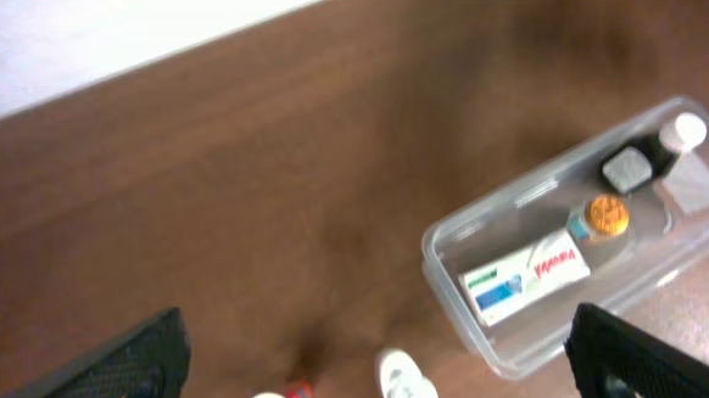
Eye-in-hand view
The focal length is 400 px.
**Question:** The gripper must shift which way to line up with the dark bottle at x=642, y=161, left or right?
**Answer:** right

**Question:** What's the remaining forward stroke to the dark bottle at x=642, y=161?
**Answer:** approx. 31.1 cm

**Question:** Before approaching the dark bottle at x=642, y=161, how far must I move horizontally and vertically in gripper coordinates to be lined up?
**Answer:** 27.1 cm right, 8.4 cm down

